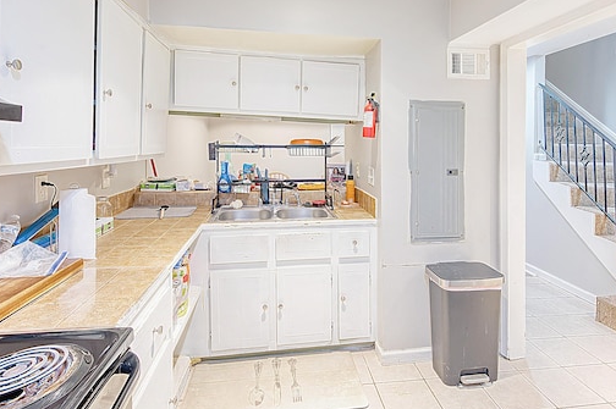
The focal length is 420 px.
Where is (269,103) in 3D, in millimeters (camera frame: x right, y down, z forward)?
(-274, -736, 3031)

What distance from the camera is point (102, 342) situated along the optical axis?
112 cm

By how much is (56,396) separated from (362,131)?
8.60 feet

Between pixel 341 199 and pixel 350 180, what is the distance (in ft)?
0.61

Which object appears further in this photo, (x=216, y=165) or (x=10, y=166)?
(x=216, y=165)

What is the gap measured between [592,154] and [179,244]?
4448mm

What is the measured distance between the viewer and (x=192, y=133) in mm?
3799

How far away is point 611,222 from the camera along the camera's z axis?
3.69 meters

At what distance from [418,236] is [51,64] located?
2.19 metres

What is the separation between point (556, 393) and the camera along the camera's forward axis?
92.1 inches

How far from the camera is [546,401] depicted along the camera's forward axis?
2.27 metres

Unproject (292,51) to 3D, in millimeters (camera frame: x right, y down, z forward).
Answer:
(-106, -1109, 3015)

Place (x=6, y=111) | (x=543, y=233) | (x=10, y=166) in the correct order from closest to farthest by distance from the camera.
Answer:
(x=6, y=111), (x=10, y=166), (x=543, y=233)

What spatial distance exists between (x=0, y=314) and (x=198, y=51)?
2223mm

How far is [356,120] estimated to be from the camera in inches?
124

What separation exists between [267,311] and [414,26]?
2110 millimetres

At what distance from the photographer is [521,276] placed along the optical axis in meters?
2.75

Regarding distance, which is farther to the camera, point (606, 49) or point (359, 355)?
point (606, 49)

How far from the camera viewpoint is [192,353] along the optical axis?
8.98 ft

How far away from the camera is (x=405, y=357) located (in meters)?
2.77

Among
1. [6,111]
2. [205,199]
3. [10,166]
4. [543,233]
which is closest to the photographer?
[6,111]

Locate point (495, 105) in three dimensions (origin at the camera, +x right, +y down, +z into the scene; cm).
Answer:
(129, -68, 278)
